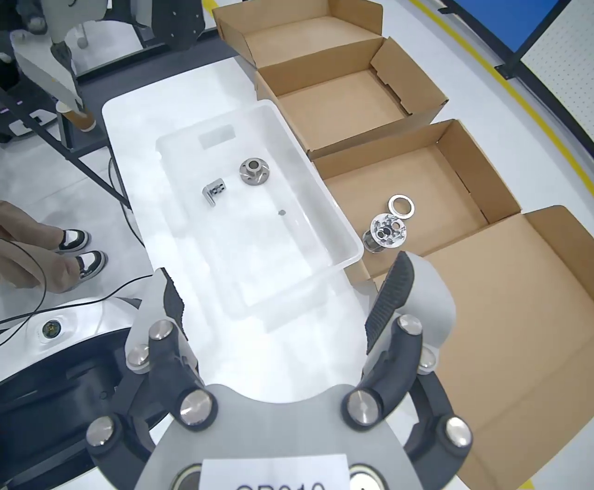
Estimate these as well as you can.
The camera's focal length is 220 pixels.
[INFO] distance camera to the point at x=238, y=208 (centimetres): 40.0
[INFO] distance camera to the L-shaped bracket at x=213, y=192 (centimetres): 39.9
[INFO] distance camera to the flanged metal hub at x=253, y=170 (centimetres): 40.2
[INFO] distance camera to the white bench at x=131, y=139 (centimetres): 44.4
